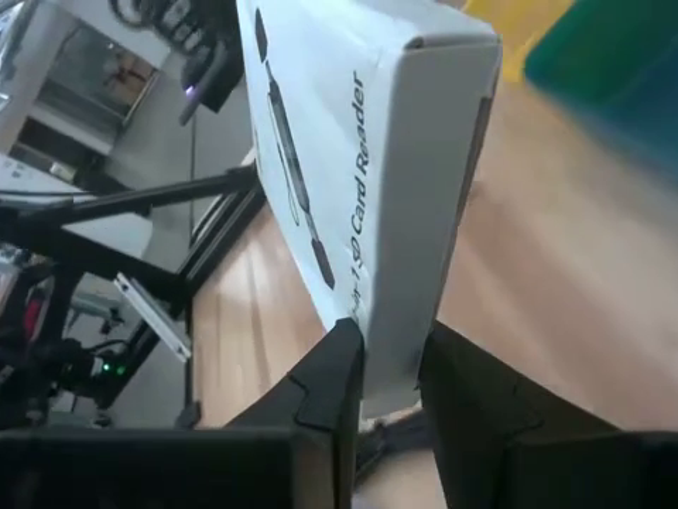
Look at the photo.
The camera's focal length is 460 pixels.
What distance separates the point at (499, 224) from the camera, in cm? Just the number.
30.7
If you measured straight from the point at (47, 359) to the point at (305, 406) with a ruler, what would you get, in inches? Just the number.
30.9
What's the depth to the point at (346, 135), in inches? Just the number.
3.1
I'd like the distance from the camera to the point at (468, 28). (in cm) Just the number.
6.0
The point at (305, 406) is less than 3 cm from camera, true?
No
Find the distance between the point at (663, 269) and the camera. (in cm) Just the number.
21.9
